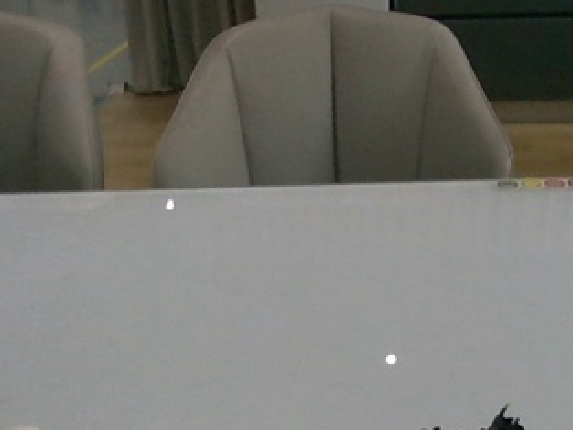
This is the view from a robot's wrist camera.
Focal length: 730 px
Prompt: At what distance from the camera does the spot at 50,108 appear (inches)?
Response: 41.5

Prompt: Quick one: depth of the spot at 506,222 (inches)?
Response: 30.7

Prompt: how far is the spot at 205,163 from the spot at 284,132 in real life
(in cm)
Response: 13.3

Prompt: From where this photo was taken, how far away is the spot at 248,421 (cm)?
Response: 51.8

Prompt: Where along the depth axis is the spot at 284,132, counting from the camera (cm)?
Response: 105.7

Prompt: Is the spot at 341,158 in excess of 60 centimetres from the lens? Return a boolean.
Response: True

